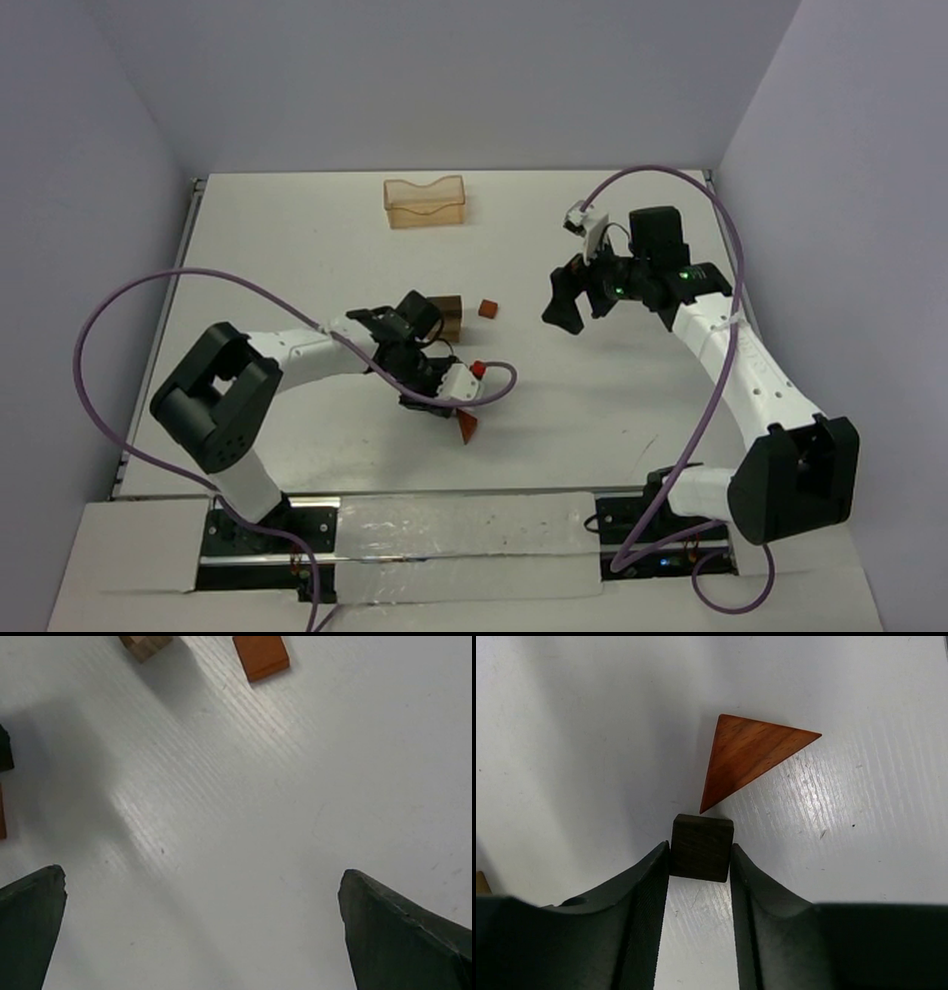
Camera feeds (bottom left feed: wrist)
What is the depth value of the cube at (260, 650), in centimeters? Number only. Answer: 31.5
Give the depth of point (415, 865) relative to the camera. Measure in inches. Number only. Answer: 12.1
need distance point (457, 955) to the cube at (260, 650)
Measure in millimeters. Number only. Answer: 267
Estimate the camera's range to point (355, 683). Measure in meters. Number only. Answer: 0.319
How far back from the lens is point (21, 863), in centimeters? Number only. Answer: 34.5
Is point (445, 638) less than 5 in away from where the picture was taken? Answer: No.
